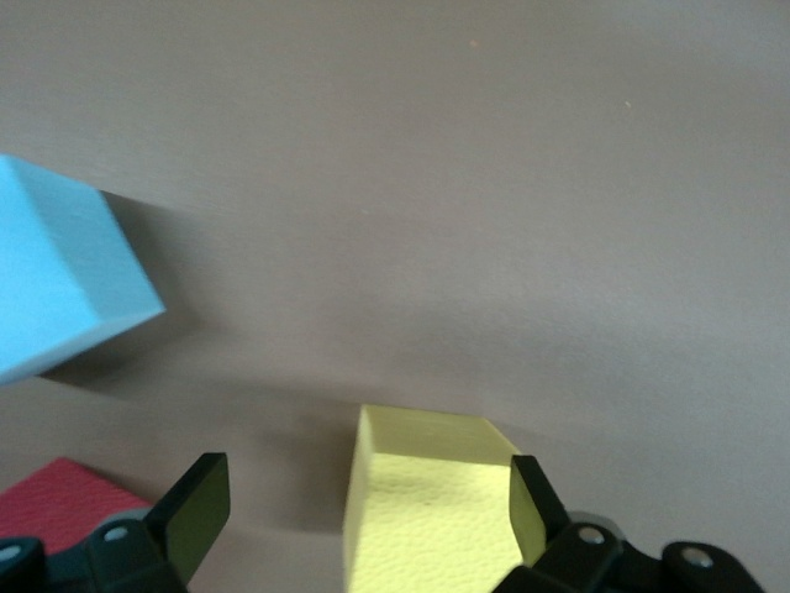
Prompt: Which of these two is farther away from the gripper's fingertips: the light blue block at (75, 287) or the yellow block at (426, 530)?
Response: The light blue block.

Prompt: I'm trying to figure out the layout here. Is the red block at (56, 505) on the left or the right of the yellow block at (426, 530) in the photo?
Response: Left.

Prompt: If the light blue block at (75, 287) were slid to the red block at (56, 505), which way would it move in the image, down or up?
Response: Down.

